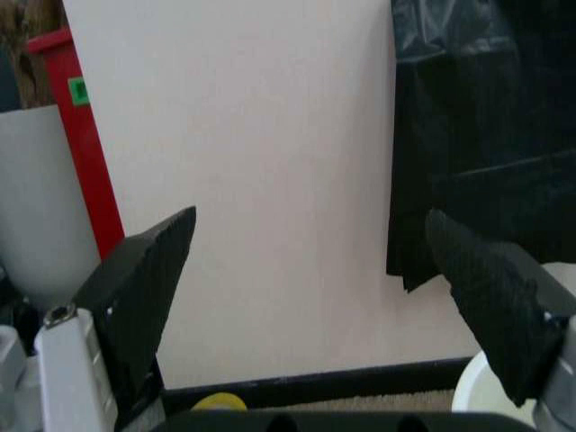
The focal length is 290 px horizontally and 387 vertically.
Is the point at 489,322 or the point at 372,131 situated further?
the point at 372,131

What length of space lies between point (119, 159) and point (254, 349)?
1.155 feet

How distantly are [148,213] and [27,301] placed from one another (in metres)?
0.544

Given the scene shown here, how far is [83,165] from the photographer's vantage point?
615 mm

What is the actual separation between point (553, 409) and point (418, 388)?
0.577m

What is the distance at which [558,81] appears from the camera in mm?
381

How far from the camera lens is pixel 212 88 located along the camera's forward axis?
441mm

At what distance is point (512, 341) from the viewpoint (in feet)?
0.273

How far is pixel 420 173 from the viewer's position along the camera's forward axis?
1.329 feet

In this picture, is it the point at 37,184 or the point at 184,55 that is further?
the point at 37,184

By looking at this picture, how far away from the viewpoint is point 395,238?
43.5cm

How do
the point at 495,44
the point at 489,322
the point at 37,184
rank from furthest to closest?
1. the point at 37,184
2. the point at 495,44
3. the point at 489,322

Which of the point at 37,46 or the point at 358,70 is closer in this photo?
the point at 358,70

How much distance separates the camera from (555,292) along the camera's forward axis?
0.080 meters

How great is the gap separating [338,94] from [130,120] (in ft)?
1.076

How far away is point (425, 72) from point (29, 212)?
2.814 ft

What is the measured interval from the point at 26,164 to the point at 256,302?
58.9cm

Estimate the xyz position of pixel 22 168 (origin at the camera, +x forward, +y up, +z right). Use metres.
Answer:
(0.654, 0.085, -0.607)

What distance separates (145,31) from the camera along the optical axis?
16.60 inches

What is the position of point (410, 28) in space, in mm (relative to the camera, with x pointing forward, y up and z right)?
(367, 180, 154)

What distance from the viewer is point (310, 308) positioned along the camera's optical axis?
21.32 inches

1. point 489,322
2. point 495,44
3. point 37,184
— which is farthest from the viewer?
point 37,184

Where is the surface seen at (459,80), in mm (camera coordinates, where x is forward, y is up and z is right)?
(377, 134, 221)
